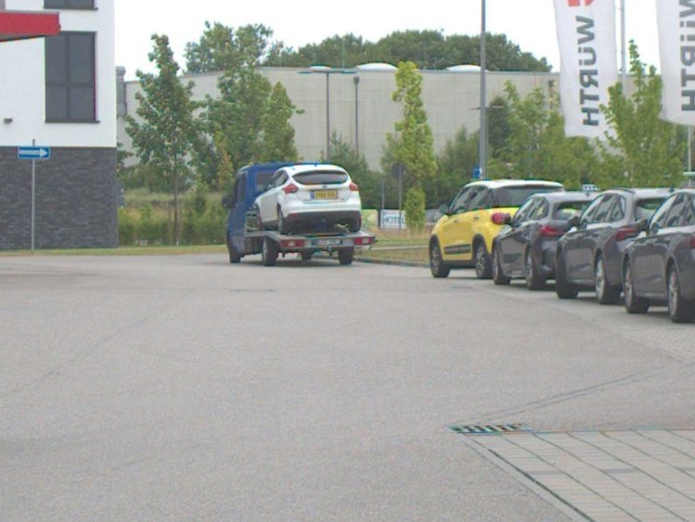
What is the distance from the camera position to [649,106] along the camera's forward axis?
209 feet

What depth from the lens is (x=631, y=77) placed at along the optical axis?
68.0 m

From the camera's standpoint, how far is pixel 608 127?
68154 mm

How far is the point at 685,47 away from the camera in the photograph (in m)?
60.7

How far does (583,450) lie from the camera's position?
17451 mm

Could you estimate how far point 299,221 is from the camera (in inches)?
2757

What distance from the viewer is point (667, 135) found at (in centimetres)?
6299

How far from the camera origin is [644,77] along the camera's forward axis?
67.9 meters

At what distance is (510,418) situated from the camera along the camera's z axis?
64.5 ft
